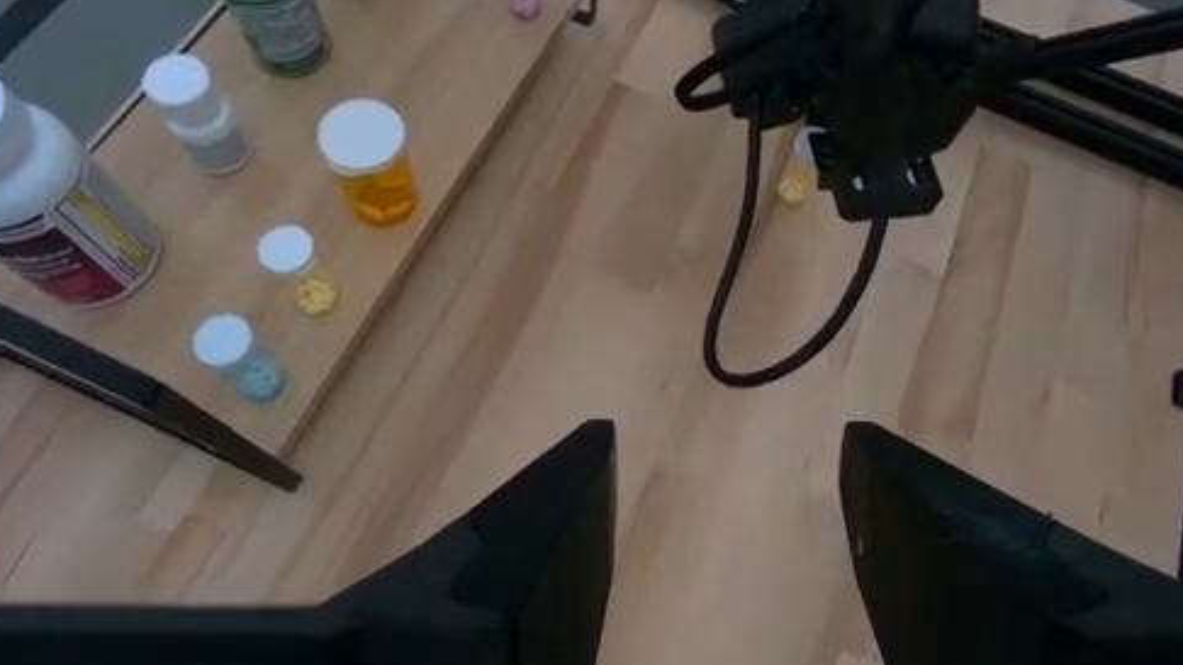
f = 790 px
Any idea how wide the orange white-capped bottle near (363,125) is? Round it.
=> around 4 centimeters
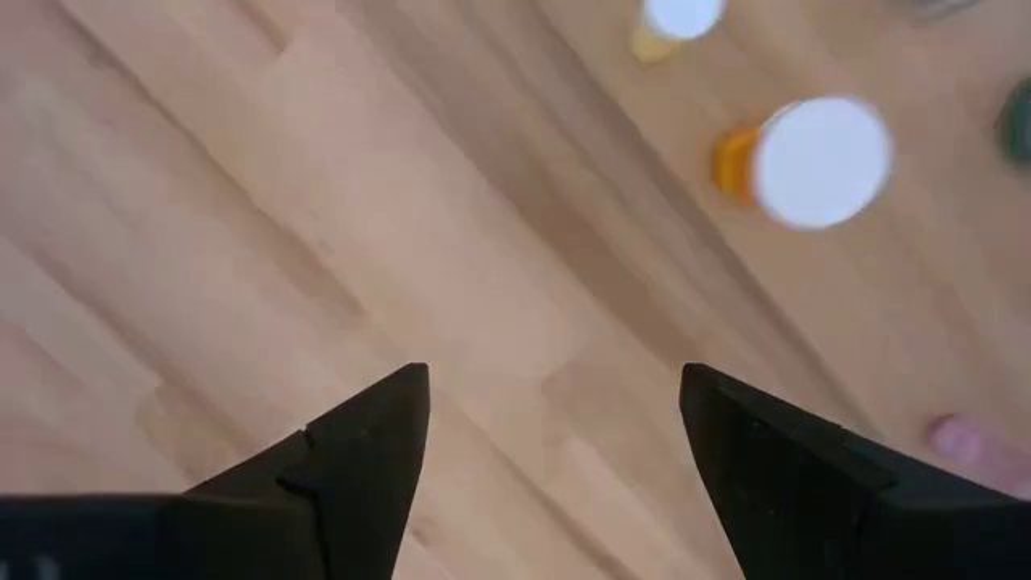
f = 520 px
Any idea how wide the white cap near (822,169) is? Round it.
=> around 5 centimeters
